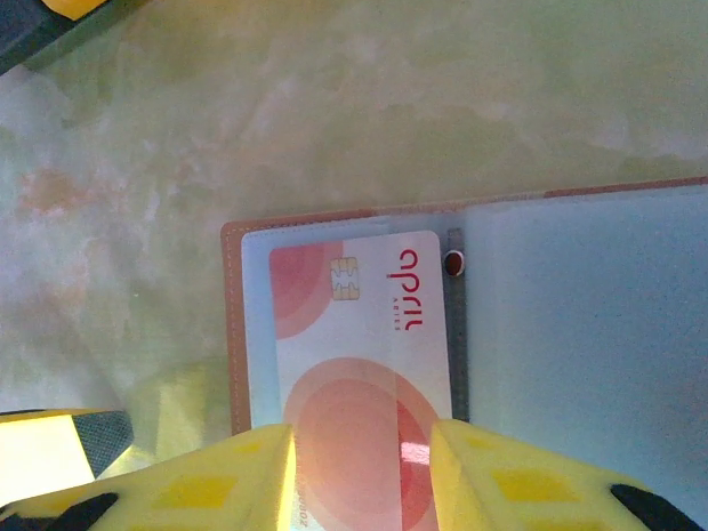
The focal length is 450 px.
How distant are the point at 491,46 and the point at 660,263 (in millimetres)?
64

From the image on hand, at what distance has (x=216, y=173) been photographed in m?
0.160

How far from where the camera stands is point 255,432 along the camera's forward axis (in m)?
0.086

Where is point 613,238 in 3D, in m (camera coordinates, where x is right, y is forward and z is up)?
(0.047, 0.079, 0.005)

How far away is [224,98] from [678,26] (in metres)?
0.130

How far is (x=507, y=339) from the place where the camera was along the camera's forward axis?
9.2 cm

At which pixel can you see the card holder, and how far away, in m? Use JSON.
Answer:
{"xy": [580, 338], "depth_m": 0.083}

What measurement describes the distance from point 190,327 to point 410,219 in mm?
104

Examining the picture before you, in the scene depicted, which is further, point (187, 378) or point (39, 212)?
point (39, 212)

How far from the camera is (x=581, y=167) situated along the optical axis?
0.318ft

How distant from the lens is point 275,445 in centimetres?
7.9

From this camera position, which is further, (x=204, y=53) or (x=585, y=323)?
(x=204, y=53)

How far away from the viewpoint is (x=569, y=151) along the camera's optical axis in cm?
9.8

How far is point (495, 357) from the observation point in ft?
0.309

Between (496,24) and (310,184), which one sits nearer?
(496,24)

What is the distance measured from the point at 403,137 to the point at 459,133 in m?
0.016

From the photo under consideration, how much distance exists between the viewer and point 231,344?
157mm

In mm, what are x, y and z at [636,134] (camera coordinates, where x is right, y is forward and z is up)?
(58, 91, 27)
